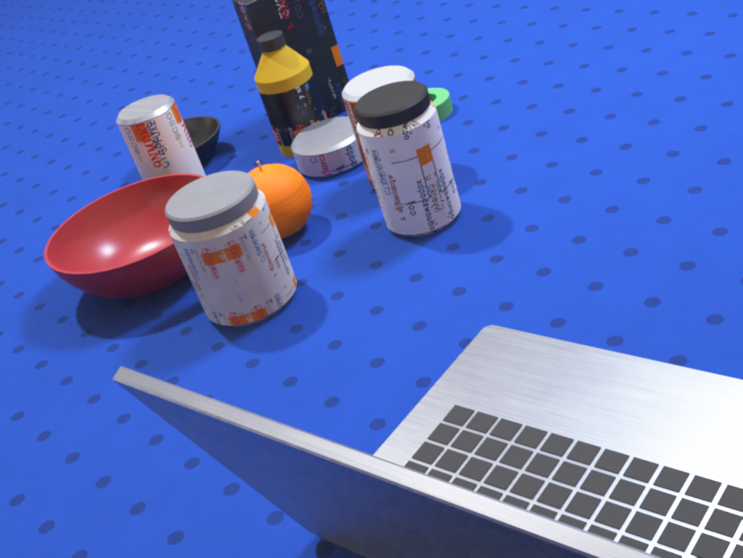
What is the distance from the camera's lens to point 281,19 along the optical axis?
1.104 metres

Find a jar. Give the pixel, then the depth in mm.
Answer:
[407, 158], 841 mm

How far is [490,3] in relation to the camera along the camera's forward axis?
1368mm

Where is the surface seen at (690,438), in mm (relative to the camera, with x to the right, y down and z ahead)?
(194, 97, 584)

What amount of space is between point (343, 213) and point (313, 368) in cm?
24.5

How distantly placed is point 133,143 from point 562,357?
0.557 meters

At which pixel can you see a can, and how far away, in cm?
(326, 148), 102.7 cm

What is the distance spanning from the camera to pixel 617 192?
0.861m

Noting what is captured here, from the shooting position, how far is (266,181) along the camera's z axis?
3.016 feet

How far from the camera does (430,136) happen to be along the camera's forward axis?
0.843 m

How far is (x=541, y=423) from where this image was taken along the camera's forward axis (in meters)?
0.629

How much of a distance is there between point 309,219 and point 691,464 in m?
0.514

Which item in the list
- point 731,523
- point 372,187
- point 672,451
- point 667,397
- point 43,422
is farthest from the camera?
point 372,187

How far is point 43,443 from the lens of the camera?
0.784 m

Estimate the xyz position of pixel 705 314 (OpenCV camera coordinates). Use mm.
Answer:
(242, 25, 692)

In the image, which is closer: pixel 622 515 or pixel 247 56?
pixel 622 515

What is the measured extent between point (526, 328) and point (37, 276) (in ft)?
1.883

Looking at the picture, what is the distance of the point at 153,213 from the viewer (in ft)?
3.356

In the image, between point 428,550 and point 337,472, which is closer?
point 337,472
